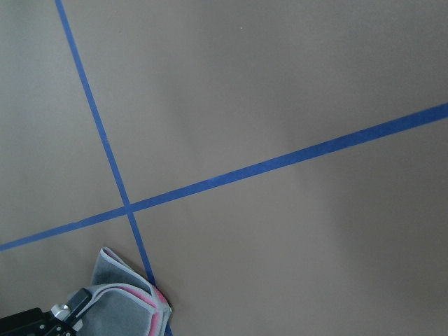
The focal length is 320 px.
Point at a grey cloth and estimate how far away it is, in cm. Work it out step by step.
Location: (127, 306)
Opposite edges: (88, 290), (168, 304)
Size in pixels = sqrt((168 - 88)^2 + (304 - 290)^2) = 81 px
Real size: about 10.0 cm
Depth = focal length * real size / size in pixels = 320 * 10.0 / 81 = 39.5 cm
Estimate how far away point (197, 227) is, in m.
0.34
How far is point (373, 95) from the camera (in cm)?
25.1
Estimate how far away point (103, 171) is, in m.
0.40
